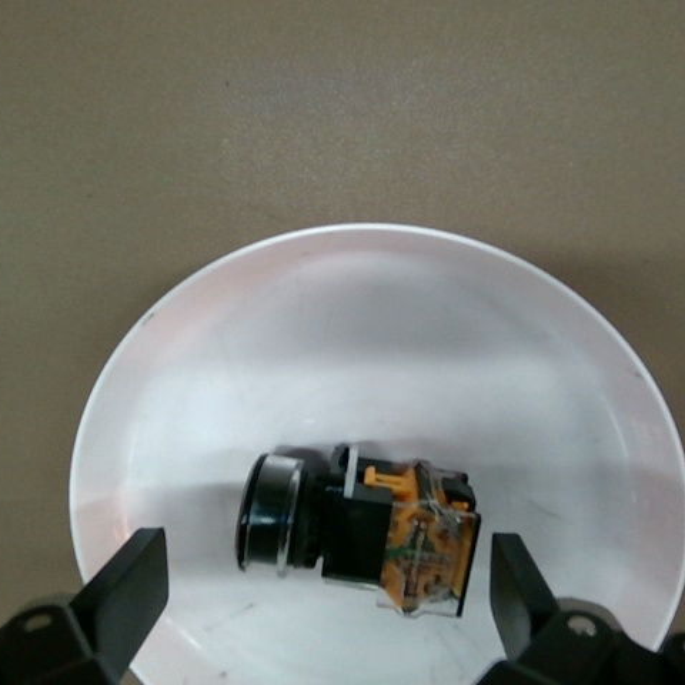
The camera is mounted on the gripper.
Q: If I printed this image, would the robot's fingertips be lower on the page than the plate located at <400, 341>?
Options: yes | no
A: yes
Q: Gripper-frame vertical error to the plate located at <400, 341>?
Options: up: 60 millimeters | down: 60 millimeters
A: up: 60 millimeters
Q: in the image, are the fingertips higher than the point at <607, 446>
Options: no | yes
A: no
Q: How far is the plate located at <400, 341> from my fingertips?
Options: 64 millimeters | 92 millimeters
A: 64 millimeters
